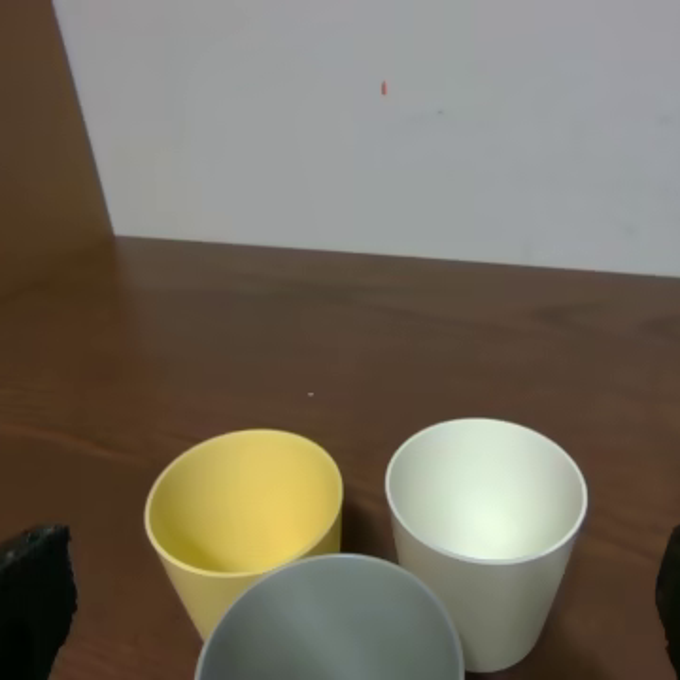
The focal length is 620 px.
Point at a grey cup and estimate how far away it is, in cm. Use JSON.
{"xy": [329, 626], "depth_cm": 22.5}
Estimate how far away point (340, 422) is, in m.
0.412
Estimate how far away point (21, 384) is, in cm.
47.6
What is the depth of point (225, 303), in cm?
57.9
